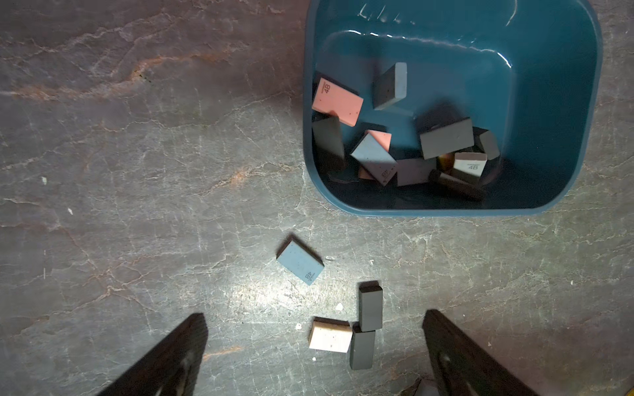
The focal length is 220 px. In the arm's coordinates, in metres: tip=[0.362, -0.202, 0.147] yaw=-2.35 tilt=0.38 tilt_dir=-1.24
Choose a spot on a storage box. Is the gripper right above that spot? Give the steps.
Storage box: at (428, 37)
Spot straight below the gripper: (291, 232)
Gap right in the picture ~ 0.133 m
Gap up in the picture ~ 0.176 m
Picture right, in the arm's axes = (cos(yaw), sin(yaw)) = (cos(-2.35), sin(-2.35)) = (-0.703, -0.711)
Picture up, in the arm's axes = (-sin(yaw), cos(yaw)) = (0.711, -0.703)
Move = gap right * picture right + gap up * picture up = 0.133 * (-0.703, -0.711) + 0.176 * (0.711, -0.703) = (0.032, -0.218) m
Target = tip + move = (0.362, -0.202) + (0.032, -0.218) = (0.394, -0.420) m
Length of the move = sqrt(0.032**2 + (-0.218)**2) = 0.220 m
Lined up (within 0.02 m)? 0.220 >= 0.02, so no
